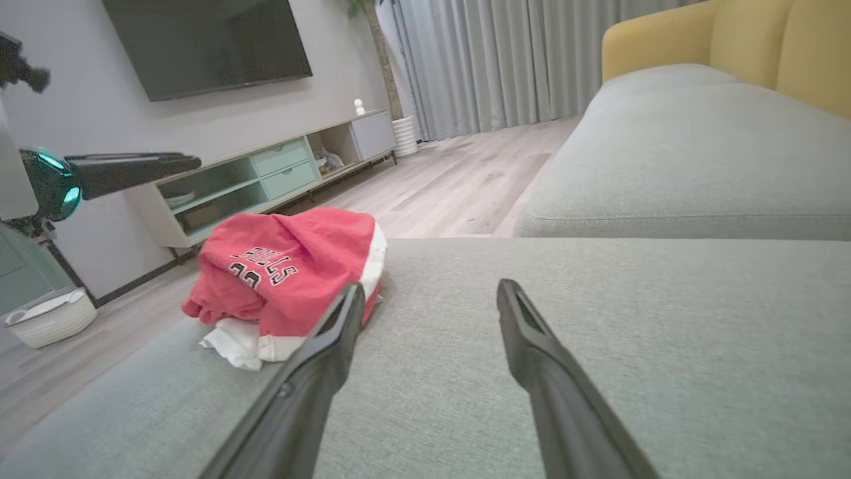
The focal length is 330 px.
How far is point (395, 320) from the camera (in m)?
0.284
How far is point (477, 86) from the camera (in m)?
3.414
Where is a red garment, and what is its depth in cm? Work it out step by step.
Location: (279, 261)
Edges: (270, 360), (294, 216)
Size in the image = √((294 − 270)² + (360 − 216)²) = 146 px
Actual size ≈ 13.0 cm
Depth = focal length × actual size ÷ size in the image = 330 × 13.0 ÷ 146 = 29.4 cm
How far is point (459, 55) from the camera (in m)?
3.343
